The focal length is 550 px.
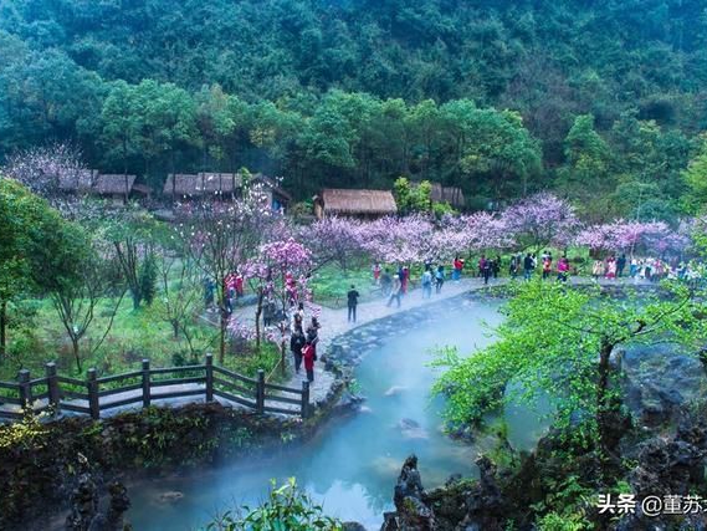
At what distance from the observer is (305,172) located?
44424 millimetres

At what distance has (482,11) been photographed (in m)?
72.5

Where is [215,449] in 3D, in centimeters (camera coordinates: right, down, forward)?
(-327, 435, 1287)

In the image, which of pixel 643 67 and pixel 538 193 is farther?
pixel 643 67

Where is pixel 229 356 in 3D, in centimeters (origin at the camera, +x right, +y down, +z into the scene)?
(-383, 279, 1673)

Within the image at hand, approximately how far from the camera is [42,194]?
1001 inches

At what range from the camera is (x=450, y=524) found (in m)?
9.07

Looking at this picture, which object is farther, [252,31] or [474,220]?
[252,31]

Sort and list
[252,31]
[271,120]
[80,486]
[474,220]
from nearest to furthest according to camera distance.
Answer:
[80,486], [474,220], [271,120], [252,31]

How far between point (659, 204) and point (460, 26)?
42.2 m

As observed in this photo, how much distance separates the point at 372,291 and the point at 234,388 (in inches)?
536

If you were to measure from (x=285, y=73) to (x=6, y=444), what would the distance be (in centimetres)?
5207

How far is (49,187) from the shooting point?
26.5m

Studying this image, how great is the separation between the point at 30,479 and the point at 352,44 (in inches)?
2329

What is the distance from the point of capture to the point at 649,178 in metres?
44.8

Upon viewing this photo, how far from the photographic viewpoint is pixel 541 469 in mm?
9628

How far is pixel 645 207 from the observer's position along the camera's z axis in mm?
36017

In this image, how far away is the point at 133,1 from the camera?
192 feet

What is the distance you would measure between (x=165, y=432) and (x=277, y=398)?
2.66 meters

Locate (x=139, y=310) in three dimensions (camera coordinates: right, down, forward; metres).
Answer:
(-8.17, 1.71, 20.70)

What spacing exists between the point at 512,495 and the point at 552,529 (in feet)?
5.96

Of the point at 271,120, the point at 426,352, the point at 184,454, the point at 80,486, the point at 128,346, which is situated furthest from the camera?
the point at 271,120

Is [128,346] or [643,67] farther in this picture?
[643,67]
